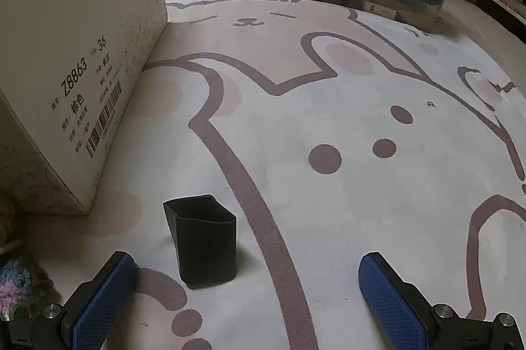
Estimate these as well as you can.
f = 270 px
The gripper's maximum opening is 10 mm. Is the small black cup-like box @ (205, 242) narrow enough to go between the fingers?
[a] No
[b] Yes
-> [a]
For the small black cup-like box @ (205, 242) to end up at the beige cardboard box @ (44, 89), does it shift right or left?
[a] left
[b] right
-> [a]
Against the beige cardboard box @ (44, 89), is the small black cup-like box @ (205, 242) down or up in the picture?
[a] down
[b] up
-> [a]
